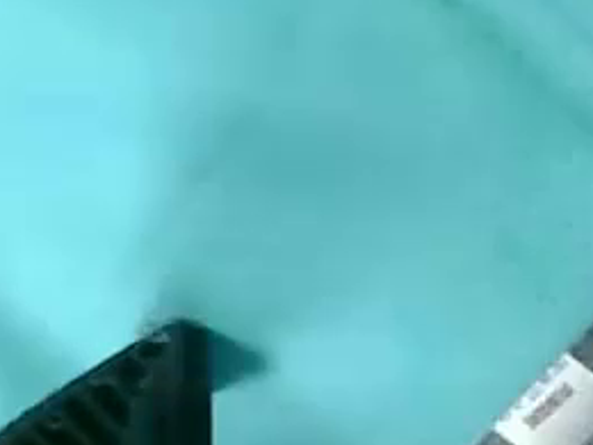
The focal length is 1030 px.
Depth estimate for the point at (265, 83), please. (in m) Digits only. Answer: 0.117
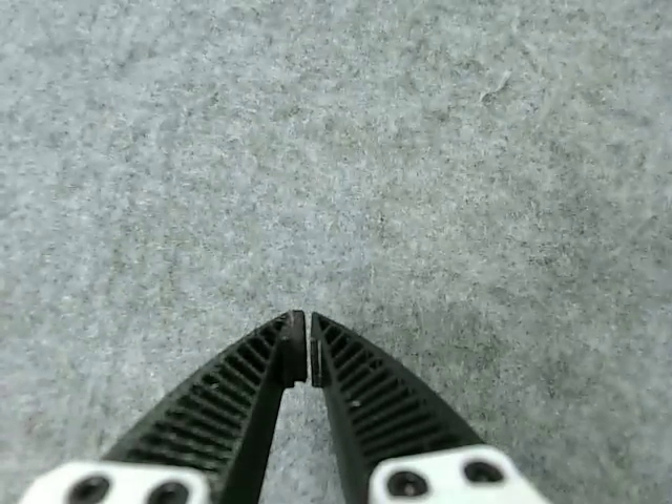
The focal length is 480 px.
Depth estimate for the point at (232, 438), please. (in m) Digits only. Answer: 0.087
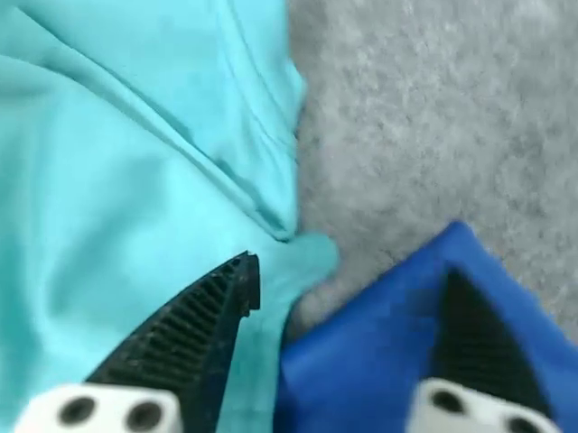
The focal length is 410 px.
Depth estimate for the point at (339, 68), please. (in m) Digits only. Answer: 0.159
